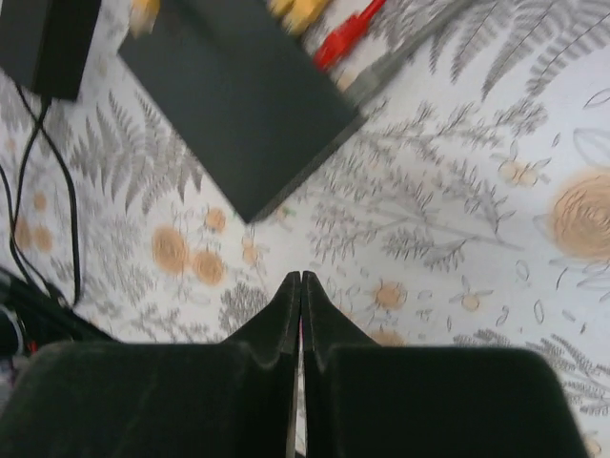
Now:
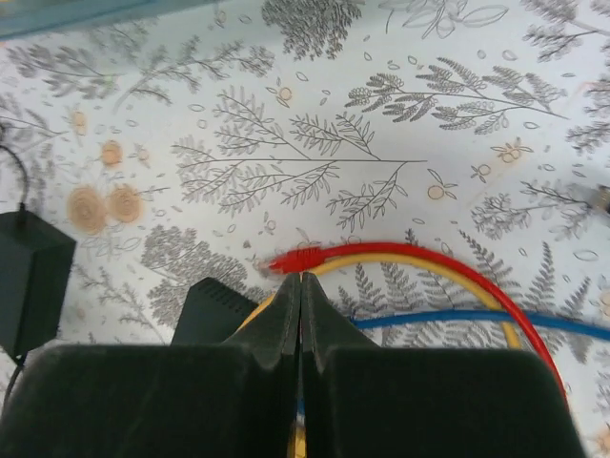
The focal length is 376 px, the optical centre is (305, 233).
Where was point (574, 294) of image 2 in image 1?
out of view
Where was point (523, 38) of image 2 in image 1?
out of view
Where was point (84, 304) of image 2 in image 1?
[107, 57]
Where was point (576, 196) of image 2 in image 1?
out of view
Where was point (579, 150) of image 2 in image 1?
out of view
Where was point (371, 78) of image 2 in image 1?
out of view
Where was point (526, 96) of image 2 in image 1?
out of view
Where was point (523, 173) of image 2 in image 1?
out of view
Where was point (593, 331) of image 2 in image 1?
out of view
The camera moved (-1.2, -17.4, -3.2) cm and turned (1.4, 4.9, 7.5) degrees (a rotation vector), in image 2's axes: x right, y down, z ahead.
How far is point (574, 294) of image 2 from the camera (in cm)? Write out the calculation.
In image 1: out of view, so can't triangulate
Depth ≈ 20.0 cm
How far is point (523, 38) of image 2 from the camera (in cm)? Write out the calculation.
In image 1: out of view, so can't triangulate
Depth ≈ 18.4 cm
